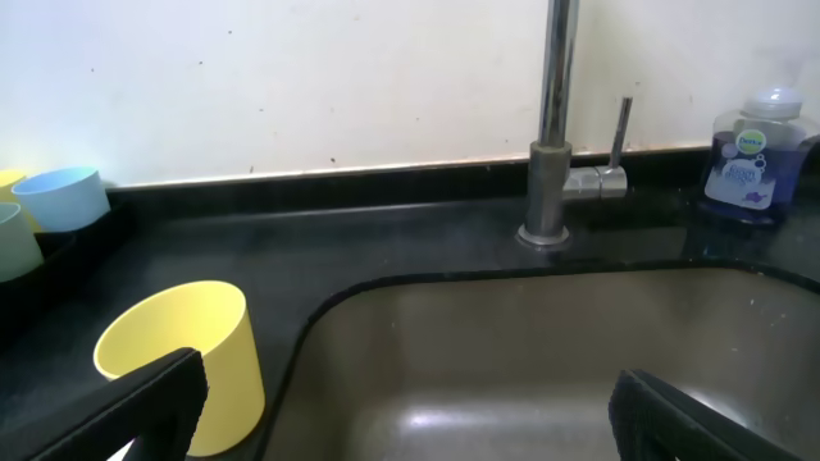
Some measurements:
(1) If a cloth were dragged sideways across the view toward the left, which would be the final one it met, the yellow cup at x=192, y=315 or the faucet?
(a) the faucet
(b) the yellow cup
Solution: (b)
(2) To set a cup down right next to the yellow cup, which side of the image should it go on, left or right?
(a) right
(b) left
Solution: (b)
(3) Suppose a laser rangefinder on the camera measures both. Which reflection returns later, the yellow cup or the faucet?
(a) the faucet
(b) the yellow cup
Solution: (a)
(4) Is the gripper's horizontal pixel coordinate smaller or larger than the faucet's, when x is measured from the right edge of the camera image?
(a) larger
(b) smaller
Solution: (a)
